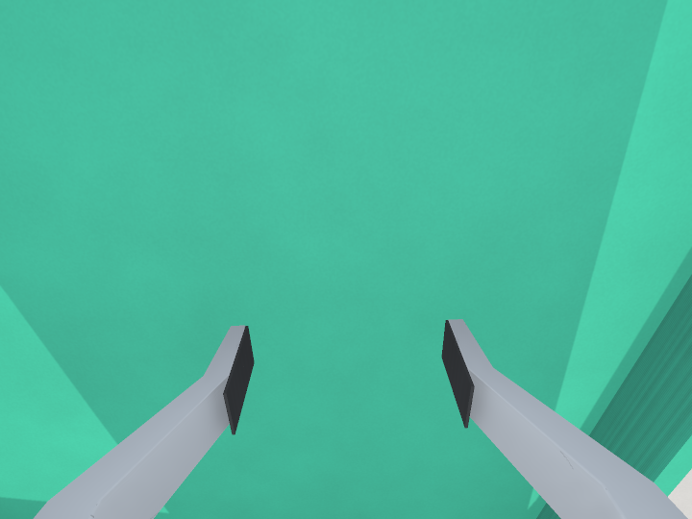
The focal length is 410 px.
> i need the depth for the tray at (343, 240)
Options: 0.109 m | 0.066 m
0.109 m
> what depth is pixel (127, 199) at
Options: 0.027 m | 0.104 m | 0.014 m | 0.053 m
0.104 m
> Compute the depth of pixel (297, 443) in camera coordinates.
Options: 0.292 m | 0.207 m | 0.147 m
0.147 m
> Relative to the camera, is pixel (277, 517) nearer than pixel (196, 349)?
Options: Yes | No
No
